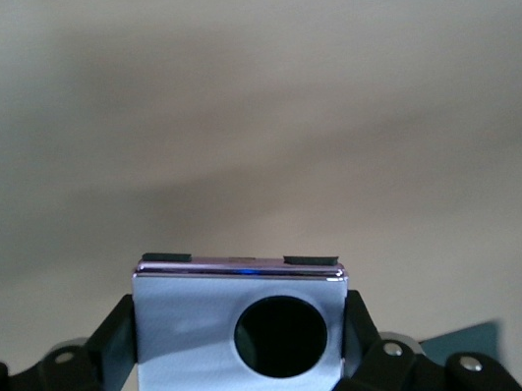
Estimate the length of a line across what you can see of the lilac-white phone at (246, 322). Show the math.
True span ≈ 7.2 cm
Endpoints: (136, 322), (342, 322)
Span in pixels = 342 − 136 = 206 px
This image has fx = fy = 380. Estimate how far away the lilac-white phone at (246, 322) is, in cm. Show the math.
Distance from the camera = focal length × true span ÷ span in pixels = 380 × 7.2 ÷ 206 = 13.3 cm
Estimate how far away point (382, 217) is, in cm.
30.4
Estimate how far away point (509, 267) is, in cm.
34.3
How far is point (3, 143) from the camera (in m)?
0.24
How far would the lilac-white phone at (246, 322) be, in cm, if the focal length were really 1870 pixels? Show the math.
Distance from the camera = focal length × true span ÷ span in pixels = 1870 × 7.2 ÷ 206 = 65.4 cm
